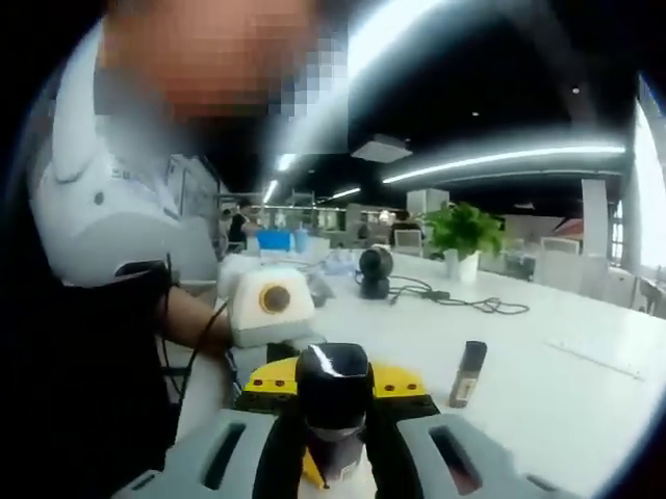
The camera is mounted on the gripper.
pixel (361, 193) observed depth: 554 cm
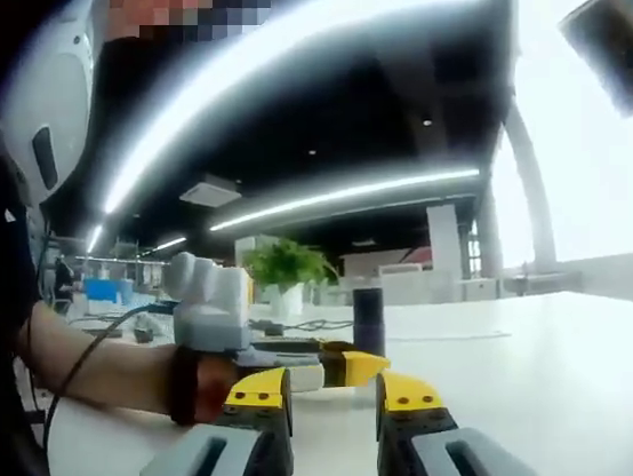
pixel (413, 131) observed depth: 267 cm
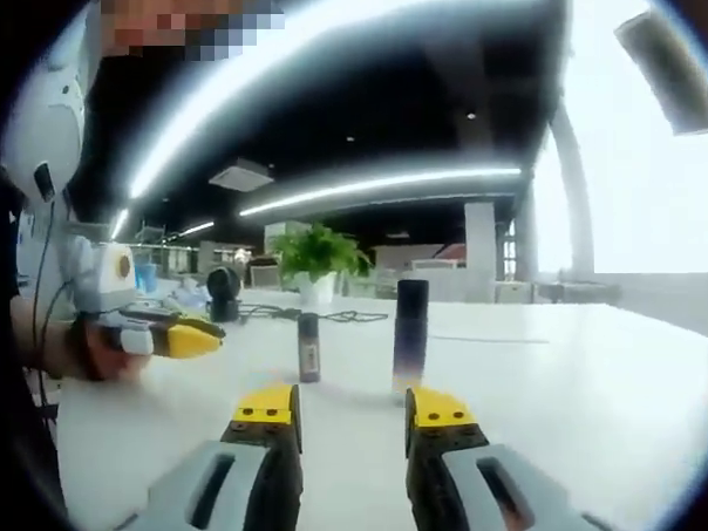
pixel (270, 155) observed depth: 327 cm
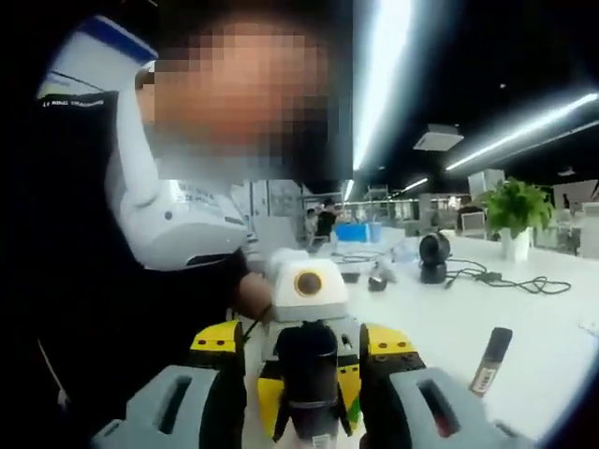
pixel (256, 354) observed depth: 25 cm
